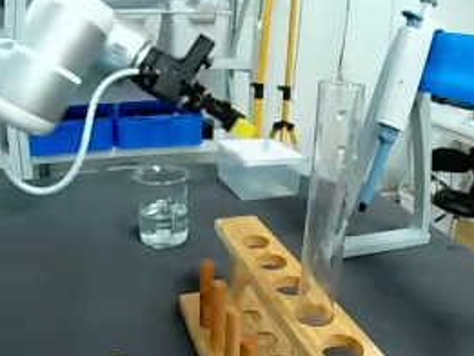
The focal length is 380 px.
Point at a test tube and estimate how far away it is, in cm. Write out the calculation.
Pixel: (333, 193)
Edge pixels: (307, 200), (352, 205)
Size in pixels = sqrt((352 - 307)^2 + (205 - 200)^2) = 45 px
Actual size: about 2.2 cm
Depth = focal length * actual size / size in pixels = 380 * 2.2 / 45 = 18.6 cm
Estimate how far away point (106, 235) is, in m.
0.455
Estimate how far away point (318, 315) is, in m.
0.207
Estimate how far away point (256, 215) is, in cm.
54.1
